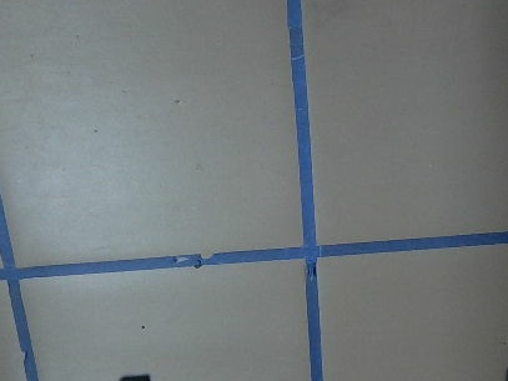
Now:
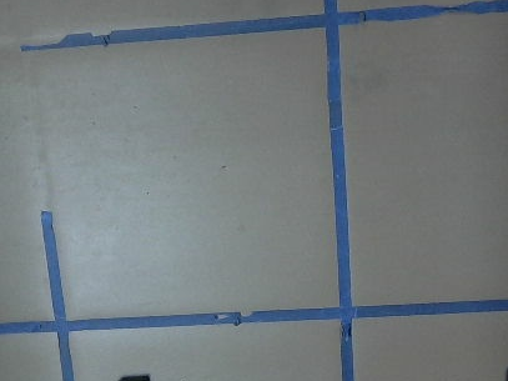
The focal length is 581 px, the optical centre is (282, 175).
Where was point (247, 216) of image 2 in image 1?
[205, 154]
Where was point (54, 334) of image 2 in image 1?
[3, 282]
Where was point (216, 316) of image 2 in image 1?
[175, 259]
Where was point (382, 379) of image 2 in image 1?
[348, 317]
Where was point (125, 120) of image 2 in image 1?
[66, 51]
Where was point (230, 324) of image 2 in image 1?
[190, 266]
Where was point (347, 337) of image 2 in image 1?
[312, 277]
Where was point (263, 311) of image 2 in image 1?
[225, 253]
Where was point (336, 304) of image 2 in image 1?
[300, 243]
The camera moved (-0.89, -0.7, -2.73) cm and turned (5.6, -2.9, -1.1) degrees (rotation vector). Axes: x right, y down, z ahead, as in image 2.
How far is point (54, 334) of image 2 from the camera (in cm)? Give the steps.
Match in image 1: (3, 282)
Lens distortion: small
With the camera's turn undone = (3, 282) rotated by (-5.6, 2.9, 1.1) degrees = (30, 334)
Parallax in x = 30 - 54 = -24 px
Pixels from centre = 30 - 282 = -252 px
Depth = (focal length · move right - pixels from centre · move ahead) / parallax = (581 · (-0.89) - (-252) · (-2.73)) / (-24) = (-517.09 - 687.96) / (-24) = -1205.05 / (-24) = 50.2 cm
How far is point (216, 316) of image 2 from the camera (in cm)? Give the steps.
Match in image 1: (175, 259)
Lens distortion: small
With the camera's turn undone = (175, 259) rotated by (-5.6, 2.9, 1.1) degrees = (201, 315)
Parallax in x = 201 - 216 = -15 px
Pixels from centre = 201 - 282 = -81 px
Depth = (focal length · move right - pixels from centre · move ahead) / parallax = (581 · (-0.89) - (-81) · (-2.73)) / (-15) = (-517.09 - 221.13) / (-15) = -738.22 / (-15) = 49.2 cm
